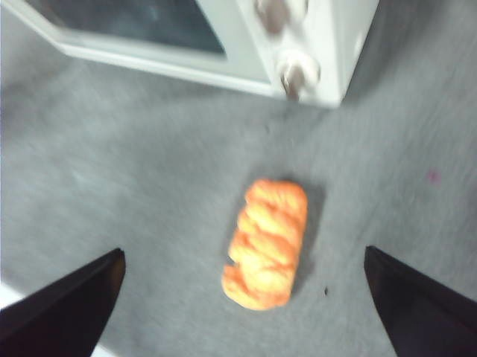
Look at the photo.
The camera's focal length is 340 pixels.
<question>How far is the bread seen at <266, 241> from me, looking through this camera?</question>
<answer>10.8 inches</answer>
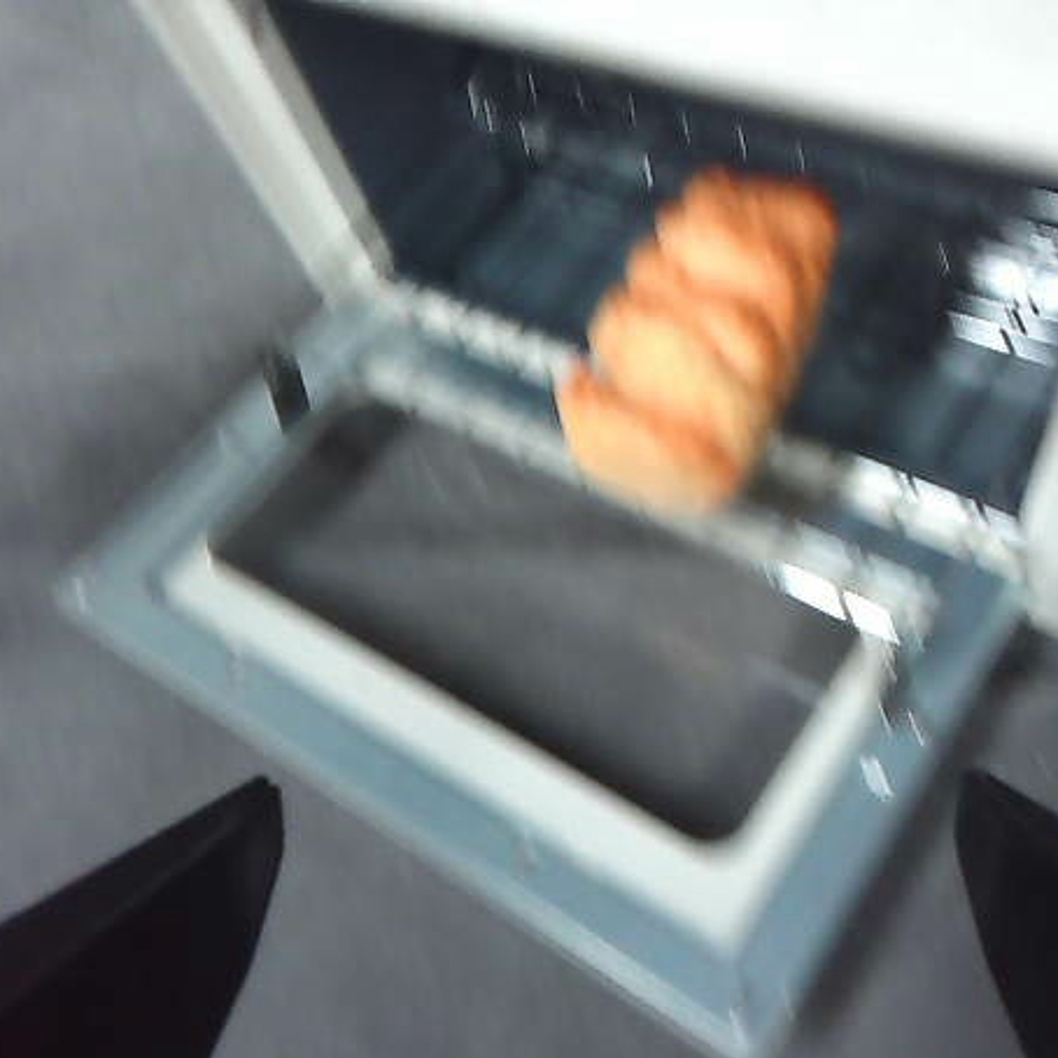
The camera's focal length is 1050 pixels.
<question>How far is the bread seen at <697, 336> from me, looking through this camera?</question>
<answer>11.2 inches</answer>
